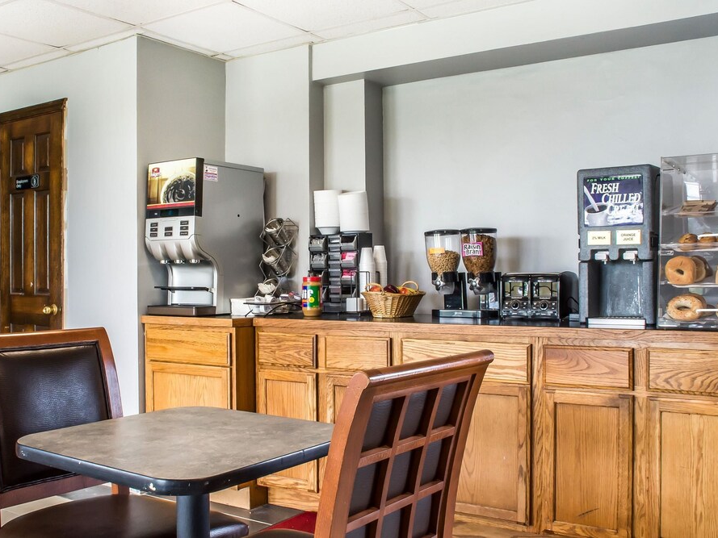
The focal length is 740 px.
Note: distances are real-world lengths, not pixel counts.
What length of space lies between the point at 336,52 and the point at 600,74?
1.51 meters

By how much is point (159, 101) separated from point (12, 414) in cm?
264

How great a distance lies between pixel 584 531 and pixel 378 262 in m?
1.83

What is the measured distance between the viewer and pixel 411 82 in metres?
4.50

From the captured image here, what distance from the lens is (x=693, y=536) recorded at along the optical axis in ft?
9.42

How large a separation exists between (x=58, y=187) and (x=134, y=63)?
39.0 inches

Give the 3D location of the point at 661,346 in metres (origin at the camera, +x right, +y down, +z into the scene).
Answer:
(1.20, 0.31, 2.93)

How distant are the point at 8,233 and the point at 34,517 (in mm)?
3400

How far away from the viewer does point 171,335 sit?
13.7ft

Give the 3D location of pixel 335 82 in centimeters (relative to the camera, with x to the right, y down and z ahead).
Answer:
(-14, -114, 455)

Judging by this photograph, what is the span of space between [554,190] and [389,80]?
123 centimetres

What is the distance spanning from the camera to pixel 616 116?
3.81 meters

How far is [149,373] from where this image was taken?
426 cm

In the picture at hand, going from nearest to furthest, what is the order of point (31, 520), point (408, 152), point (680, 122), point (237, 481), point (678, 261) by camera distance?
point (237, 481), point (31, 520), point (678, 261), point (680, 122), point (408, 152)

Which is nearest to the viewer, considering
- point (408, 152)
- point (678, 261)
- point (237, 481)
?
point (237, 481)

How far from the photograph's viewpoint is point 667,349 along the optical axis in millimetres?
2922

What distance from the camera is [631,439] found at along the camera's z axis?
118 inches

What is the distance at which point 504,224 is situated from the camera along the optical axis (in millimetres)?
4145

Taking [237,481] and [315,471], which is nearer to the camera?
[237,481]

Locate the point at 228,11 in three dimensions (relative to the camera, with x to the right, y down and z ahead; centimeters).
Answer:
(-68, -135, 390)

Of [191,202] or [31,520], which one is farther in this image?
[191,202]

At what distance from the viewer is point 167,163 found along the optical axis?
4.24 m

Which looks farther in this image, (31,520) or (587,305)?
(587,305)
